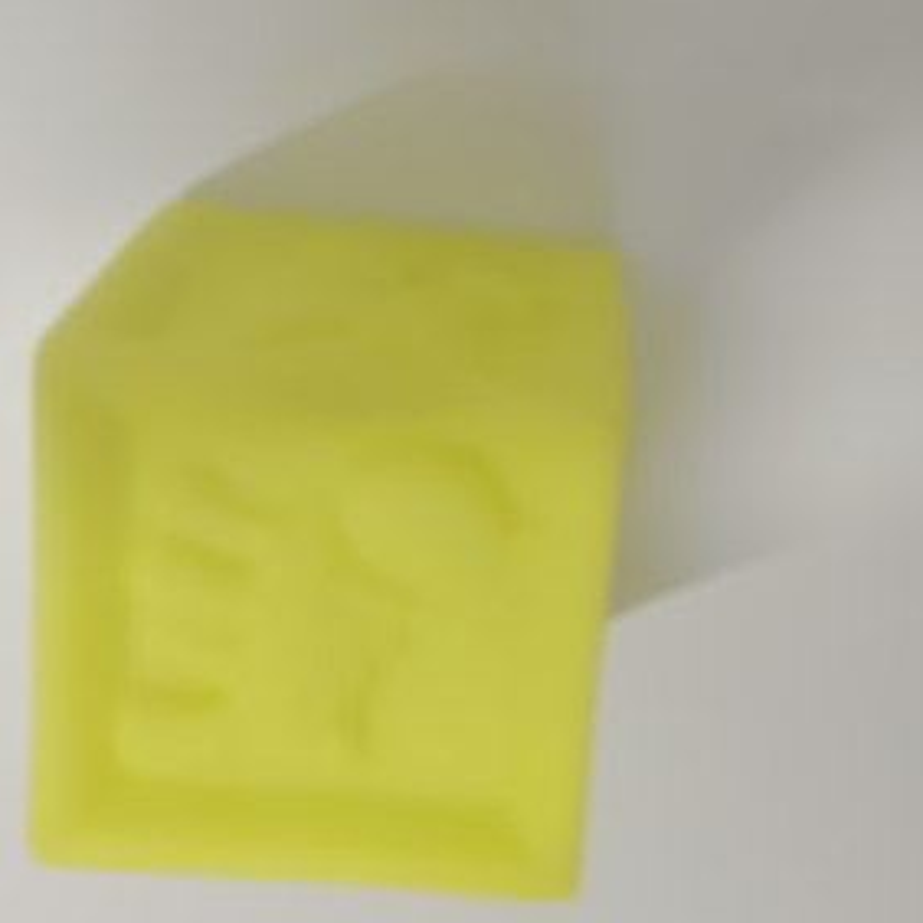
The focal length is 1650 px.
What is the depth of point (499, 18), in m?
0.19
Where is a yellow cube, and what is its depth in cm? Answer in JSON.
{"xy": [332, 443], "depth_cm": 15.6}
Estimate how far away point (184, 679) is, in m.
0.16
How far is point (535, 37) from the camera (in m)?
0.19
